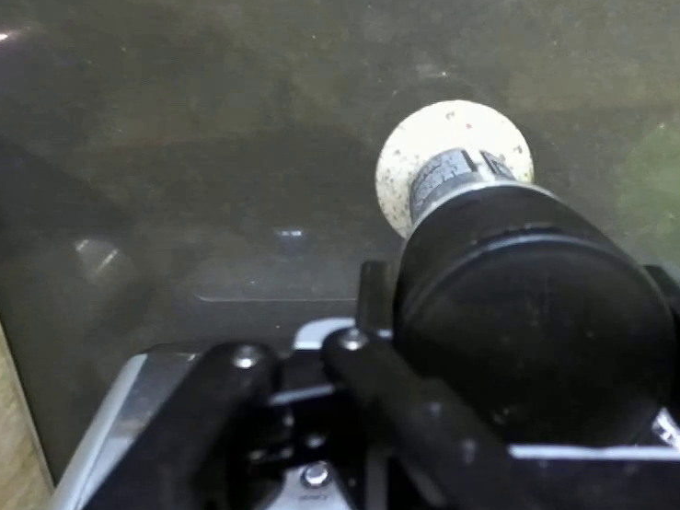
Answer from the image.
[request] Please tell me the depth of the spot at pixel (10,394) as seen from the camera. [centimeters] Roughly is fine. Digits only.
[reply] 35
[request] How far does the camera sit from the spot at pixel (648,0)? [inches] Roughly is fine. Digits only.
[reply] 11
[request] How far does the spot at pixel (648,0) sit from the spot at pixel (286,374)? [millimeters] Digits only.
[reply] 245
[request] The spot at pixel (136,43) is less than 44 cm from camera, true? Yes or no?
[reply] Yes
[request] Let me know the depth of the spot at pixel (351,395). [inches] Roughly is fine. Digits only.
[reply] 4
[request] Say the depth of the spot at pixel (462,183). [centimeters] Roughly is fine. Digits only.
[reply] 18
